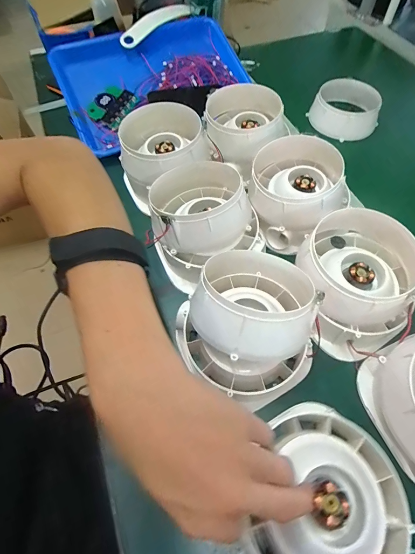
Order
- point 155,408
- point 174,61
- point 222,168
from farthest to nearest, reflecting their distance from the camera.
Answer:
point 174,61, point 222,168, point 155,408

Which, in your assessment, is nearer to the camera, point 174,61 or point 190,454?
point 190,454

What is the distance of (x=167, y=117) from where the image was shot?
460 millimetres

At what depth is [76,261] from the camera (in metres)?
0.219

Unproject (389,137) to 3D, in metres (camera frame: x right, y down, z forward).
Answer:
(0.581, -0.448, 0.949)

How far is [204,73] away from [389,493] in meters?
0.678

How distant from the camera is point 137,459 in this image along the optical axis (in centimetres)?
18.5

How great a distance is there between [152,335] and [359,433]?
0.710ft

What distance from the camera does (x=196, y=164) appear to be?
1.295ft

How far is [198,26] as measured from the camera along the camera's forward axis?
1.978 ft

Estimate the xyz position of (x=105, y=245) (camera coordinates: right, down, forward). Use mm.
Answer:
(-71, -23, 224)

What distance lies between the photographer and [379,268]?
0.344m

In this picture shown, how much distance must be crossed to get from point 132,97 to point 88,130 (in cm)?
10.3

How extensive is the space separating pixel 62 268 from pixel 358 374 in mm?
317

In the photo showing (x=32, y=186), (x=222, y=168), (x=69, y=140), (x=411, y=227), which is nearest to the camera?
(x=32, y=186)

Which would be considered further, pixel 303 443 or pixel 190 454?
pixel 303 443

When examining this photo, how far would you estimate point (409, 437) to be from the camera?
30.3cm

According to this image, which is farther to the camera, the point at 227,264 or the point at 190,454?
the point at 227,264

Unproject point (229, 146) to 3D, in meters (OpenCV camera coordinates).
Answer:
(0.032, -0.185, 0.432)

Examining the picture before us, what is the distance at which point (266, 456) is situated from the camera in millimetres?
215

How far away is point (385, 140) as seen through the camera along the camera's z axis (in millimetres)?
958

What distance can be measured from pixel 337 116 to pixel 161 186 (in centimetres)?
37.9

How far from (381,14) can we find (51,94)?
0.840m
